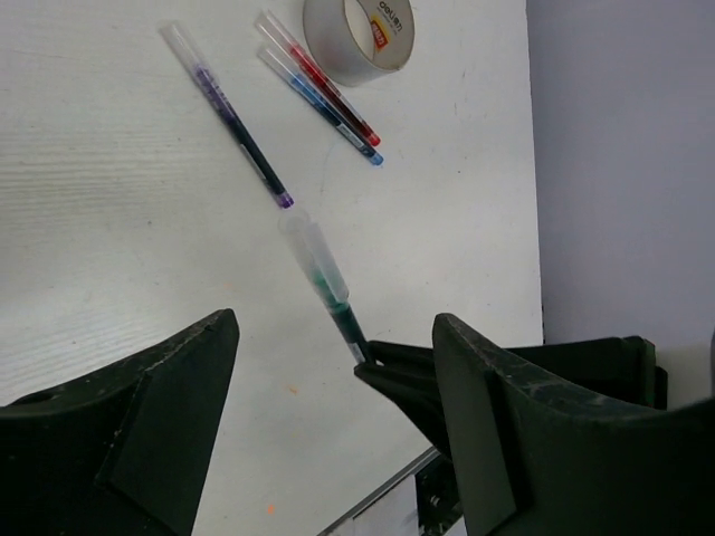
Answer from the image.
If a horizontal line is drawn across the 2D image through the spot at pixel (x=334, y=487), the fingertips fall above it.
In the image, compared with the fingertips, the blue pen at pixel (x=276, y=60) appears higher.
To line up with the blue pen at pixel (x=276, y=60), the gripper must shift left.
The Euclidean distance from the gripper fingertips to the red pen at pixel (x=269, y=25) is 0.27 metres.
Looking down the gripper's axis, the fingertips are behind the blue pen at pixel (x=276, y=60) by 0.25 metres.
